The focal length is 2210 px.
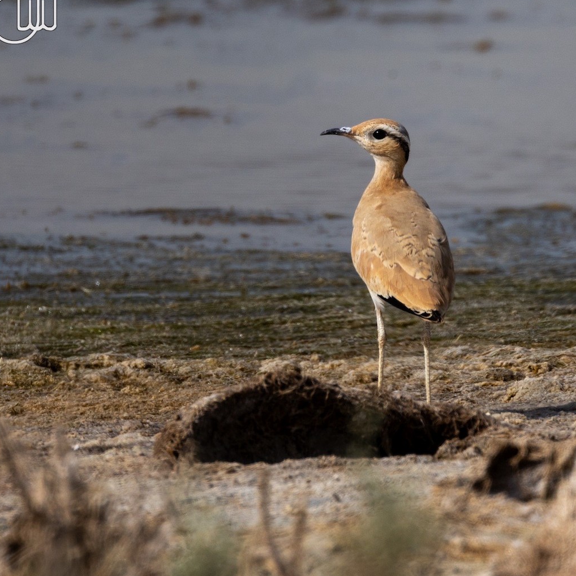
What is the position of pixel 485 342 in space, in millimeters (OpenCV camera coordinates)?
(1380, 382, 15449)

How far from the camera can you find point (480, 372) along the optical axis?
45.6ft

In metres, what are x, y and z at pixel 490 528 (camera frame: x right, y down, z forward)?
(0.65, 0.77, 7.05)

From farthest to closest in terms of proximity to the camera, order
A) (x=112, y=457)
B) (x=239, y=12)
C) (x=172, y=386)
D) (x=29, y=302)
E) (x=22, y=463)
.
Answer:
(x=239, y=12), (x=29, y=302), (x=172, y=386), (x=112, y=457), (x=22, y=463)

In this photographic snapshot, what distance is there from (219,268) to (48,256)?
5.36 ft

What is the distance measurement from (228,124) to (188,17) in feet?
43.2

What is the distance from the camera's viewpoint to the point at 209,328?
1627cm

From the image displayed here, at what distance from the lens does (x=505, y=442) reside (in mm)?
7874

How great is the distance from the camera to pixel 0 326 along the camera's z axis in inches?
635

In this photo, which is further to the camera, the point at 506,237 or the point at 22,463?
the point at 506,237

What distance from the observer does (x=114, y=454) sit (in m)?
9.94

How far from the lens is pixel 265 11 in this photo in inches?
1700

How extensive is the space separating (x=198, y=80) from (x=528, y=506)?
26.4 m

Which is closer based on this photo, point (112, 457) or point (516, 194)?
point (112, 457)

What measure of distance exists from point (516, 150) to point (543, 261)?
25.7 feet

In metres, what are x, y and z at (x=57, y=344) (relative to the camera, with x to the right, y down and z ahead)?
(-1.60, 0.39, 15.33)

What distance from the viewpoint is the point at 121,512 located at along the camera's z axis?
765cm

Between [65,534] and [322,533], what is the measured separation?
5.36ft

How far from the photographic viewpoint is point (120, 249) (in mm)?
20271

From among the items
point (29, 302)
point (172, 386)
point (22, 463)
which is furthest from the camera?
point (29, 302)

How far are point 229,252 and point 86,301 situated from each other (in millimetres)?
2974

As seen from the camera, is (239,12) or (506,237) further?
(239,12)

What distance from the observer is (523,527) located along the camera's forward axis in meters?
7.01
